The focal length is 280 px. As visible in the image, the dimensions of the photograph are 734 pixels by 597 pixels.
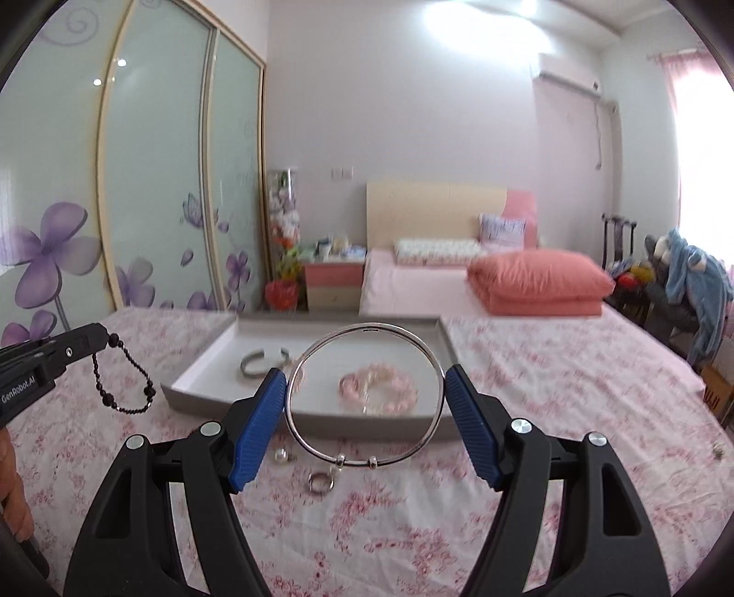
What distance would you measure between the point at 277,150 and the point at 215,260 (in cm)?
115.4

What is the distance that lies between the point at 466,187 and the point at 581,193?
1.287m

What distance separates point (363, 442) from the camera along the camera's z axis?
233 mm

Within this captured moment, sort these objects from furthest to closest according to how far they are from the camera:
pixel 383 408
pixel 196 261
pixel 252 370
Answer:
pixel 196 261, pixel 252 370, pixel 383 408

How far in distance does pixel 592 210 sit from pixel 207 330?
3.150 m

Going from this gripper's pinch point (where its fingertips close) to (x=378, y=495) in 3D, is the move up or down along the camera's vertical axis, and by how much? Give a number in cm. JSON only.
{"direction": "down", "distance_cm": 11.4}

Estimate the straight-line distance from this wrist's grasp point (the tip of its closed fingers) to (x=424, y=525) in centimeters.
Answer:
13.2

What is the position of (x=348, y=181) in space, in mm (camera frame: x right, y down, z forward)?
(-149, -940, 2142)

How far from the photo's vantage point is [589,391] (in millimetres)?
257

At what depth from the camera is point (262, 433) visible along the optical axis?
0.276ft

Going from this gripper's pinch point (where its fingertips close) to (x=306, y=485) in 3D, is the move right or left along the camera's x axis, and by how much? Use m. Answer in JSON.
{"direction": "left", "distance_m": 0.049}

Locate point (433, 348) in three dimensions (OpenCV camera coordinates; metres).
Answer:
(0.091, 0.068, 0.376)

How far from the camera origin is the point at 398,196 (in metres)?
2.105

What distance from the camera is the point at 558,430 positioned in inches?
8.42

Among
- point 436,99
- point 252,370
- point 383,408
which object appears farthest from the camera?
point 436,99

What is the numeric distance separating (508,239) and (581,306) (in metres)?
1.083

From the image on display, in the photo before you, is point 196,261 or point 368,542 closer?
point 368,542

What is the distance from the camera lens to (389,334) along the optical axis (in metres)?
0.417

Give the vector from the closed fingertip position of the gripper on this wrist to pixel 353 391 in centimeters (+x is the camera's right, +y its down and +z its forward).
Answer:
(-1.5, 6.0, 15.6)

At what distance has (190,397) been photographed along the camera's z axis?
23.3 centimetres

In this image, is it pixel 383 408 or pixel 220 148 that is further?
pixel 220 148

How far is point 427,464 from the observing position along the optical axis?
204 millimetres

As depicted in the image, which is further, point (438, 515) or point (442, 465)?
point (442, 465)

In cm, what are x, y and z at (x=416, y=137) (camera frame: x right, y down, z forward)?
(39.5, -128.2, 198.9)

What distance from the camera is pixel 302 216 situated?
2254 mm

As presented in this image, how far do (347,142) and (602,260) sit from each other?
2715mm

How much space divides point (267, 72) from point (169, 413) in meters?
2.695
